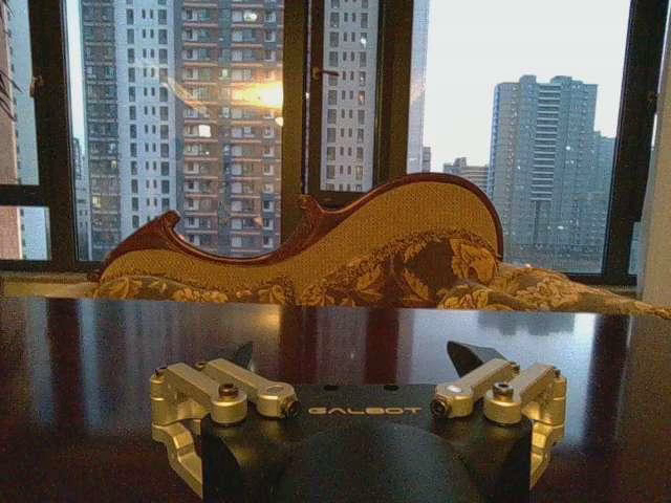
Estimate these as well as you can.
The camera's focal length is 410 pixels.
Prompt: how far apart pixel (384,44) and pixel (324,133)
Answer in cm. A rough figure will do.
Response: 53

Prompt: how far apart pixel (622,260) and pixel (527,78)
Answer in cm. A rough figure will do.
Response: 102

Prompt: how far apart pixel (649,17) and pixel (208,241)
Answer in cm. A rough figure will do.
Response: 240

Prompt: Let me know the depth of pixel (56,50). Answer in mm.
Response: 2023

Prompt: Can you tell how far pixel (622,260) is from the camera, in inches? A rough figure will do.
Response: 79

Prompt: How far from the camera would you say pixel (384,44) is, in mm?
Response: 2010

